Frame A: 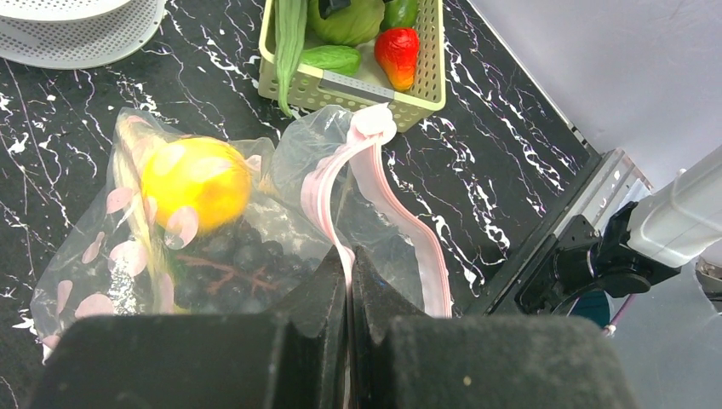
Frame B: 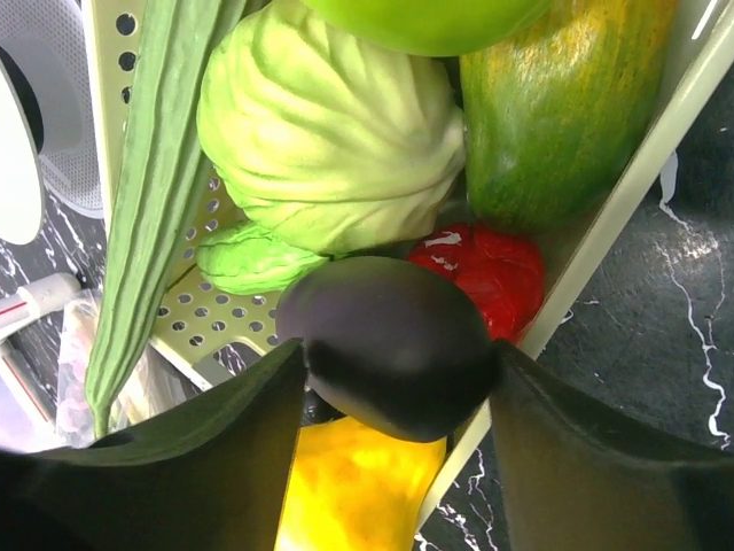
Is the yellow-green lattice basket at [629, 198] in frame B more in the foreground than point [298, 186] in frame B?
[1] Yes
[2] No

[1]

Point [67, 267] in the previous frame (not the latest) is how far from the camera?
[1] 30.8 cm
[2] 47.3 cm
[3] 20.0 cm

[1]

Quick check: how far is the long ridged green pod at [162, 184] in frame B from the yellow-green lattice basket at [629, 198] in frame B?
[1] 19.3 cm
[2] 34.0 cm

[1]

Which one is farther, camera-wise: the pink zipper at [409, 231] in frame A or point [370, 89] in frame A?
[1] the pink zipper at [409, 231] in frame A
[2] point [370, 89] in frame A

[2]

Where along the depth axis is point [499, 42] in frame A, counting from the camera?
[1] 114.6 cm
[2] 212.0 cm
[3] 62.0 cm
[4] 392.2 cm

[3]

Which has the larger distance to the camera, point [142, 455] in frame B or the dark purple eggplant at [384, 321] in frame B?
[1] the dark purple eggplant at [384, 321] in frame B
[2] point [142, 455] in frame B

[1]

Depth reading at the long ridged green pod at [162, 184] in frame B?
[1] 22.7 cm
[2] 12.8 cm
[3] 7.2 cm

[1]

